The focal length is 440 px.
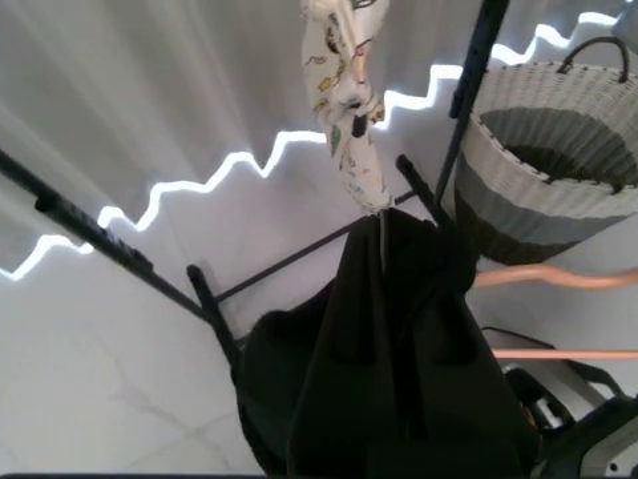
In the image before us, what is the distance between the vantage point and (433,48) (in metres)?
1.354

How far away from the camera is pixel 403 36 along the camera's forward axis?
126.1 centimetres

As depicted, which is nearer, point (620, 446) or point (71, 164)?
point (620, 446)

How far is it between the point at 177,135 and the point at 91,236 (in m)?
0.739

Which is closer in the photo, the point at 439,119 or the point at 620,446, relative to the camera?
the point at 620,446

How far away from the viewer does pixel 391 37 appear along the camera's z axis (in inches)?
49.15

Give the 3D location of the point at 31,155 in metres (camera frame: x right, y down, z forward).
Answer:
(-0.721, -0.212, 1.128)

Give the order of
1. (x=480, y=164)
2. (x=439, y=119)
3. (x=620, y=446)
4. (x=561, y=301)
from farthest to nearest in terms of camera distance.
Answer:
(x=439, y=119), (x=561, y=301), (x=480, y=164), (x=620, y=446)

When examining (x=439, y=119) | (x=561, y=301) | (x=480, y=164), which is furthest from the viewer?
(x=439, y=119)

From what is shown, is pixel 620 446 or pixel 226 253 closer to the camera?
pixel 620 446

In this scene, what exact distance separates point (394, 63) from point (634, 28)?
37.06 inches

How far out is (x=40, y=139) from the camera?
110.4 cm

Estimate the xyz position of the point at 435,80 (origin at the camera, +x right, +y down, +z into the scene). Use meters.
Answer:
(0.410, -0.555, 1.482)

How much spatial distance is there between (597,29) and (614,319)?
1.130 meters

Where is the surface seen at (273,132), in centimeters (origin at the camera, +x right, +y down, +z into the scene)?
(-14.8, -35.5, 144.9)

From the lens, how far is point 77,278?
130.3 centimetres

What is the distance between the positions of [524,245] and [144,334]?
105.6 centimetres

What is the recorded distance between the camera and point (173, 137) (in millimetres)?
1302

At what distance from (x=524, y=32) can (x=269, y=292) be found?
1.256m

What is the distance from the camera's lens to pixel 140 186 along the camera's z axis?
55.26 inches

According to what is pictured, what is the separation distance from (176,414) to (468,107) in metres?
1.032

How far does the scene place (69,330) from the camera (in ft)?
4.086

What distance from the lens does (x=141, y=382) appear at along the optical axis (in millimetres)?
1177
